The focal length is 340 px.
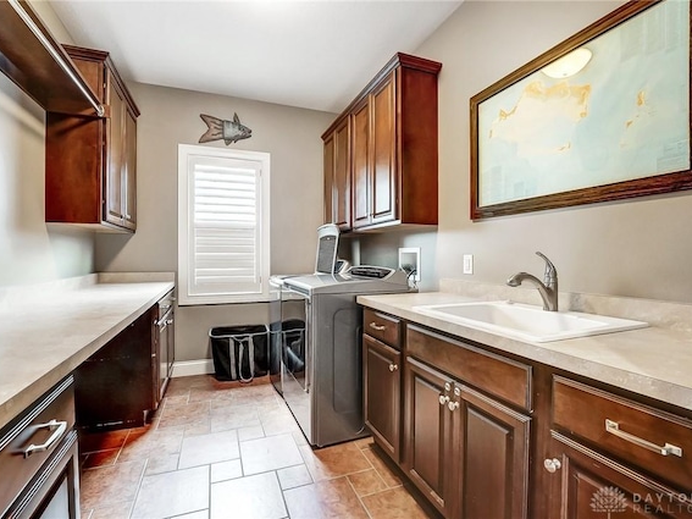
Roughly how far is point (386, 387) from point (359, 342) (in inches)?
14.4

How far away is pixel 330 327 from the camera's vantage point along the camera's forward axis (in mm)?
2021

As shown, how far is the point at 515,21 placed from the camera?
174cm

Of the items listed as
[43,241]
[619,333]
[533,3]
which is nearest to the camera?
[619,333]

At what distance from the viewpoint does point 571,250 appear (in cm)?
148

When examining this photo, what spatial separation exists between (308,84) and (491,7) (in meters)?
1.68

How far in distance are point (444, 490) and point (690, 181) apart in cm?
138

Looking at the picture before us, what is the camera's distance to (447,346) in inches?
52.7

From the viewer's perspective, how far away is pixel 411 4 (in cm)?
211

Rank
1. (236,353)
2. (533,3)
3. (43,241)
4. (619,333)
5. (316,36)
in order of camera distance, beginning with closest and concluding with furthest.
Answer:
(619,333) → (533,3) → (43,241) → (316,36) → (236,353)

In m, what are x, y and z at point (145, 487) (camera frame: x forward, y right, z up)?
(1.63, -0.99, -1.13)

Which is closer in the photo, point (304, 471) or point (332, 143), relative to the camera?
point (304, 471)

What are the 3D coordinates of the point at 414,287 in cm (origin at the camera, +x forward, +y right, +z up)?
(247, 50, -21)

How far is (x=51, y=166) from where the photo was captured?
2.06 meters

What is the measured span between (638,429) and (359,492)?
131 centimetres

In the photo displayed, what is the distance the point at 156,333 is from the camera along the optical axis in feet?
7.54

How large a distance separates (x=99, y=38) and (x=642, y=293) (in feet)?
11.6

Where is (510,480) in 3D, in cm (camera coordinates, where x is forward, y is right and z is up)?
(106, 51, -69)

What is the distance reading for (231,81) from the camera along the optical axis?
2990mm

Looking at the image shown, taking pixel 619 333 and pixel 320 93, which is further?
pixel 320 93

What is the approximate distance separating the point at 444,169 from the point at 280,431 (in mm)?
2041

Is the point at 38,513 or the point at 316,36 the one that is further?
the point at 316,36

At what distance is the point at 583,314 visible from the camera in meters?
1.39
